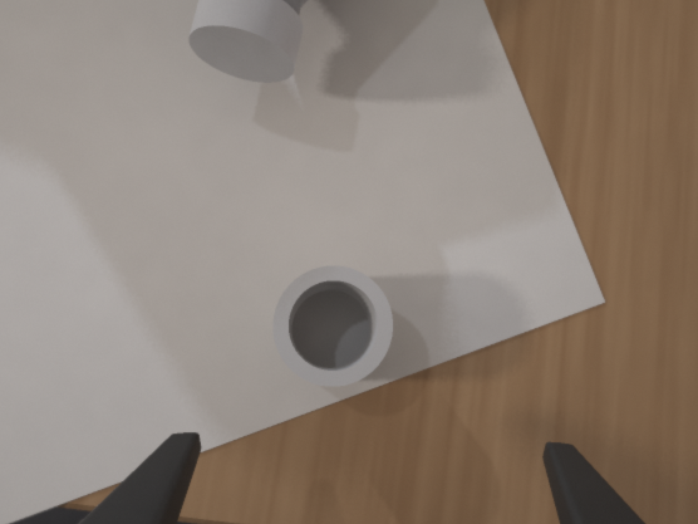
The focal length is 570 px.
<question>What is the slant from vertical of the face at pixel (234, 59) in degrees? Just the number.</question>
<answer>0</answer>
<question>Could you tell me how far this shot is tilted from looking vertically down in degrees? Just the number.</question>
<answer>9</answer>
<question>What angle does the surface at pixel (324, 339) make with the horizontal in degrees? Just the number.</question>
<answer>0</answer>
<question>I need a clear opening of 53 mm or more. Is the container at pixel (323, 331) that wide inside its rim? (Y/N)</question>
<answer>N</answer>
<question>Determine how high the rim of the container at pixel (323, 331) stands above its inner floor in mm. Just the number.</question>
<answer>26</answer>
